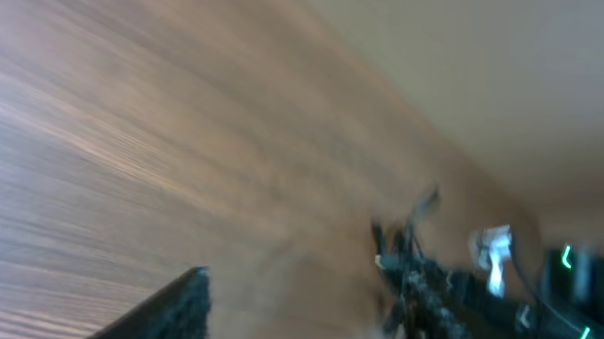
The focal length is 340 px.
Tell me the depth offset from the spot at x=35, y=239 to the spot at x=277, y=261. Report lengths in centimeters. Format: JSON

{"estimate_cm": 12.1}

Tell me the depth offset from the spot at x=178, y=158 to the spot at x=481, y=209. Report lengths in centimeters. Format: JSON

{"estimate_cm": 38.9}

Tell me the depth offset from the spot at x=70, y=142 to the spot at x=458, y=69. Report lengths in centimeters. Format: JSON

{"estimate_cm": 31.2}

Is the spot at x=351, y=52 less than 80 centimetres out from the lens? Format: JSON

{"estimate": true}

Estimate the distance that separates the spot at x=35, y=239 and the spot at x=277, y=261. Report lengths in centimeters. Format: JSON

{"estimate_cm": 21.4}

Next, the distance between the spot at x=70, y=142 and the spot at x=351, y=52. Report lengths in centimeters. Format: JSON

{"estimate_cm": 45.2}

